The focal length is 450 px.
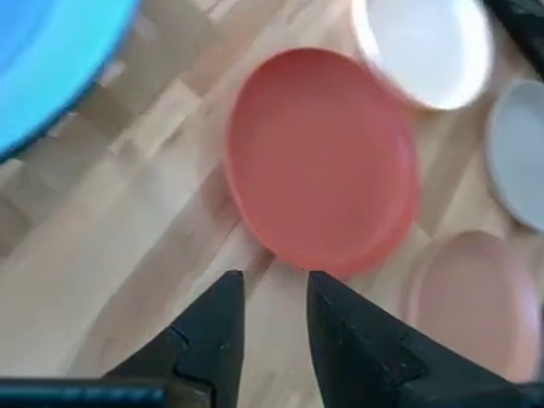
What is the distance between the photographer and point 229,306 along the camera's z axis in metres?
0.083

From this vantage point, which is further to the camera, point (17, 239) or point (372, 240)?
point (372, 240)

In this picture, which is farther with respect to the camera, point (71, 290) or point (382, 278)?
point (382, 278)

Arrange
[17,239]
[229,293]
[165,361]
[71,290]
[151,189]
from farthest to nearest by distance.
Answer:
[151,189]
[71,290]
[17,239]
[229,293]
[165,361]

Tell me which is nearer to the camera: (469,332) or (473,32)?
(469,332)

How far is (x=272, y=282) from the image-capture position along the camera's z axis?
377mm

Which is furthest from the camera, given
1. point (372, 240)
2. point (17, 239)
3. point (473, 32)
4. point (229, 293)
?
point (473, 32)

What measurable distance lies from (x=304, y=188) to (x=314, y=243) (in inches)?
1.95

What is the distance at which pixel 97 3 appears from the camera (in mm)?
136

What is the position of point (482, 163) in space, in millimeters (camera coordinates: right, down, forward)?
(240, -47, 533)

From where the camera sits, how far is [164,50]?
178 millimetres

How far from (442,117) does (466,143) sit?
0.149 feet

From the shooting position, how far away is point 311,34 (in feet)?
1.437

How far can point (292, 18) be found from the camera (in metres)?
0.430

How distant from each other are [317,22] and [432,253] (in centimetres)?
25.4

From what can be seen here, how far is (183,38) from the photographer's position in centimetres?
18.3

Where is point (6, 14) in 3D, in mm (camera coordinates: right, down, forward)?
(-87, -62, 141)

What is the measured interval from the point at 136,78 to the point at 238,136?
19.3cm

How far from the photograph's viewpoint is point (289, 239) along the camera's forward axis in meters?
0.379

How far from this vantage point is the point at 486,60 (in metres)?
0.535

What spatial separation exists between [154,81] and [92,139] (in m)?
0.035

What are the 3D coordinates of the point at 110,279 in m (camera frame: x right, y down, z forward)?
(-0.116, 0.054, 0.313)

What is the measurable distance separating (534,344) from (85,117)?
0.531 meters
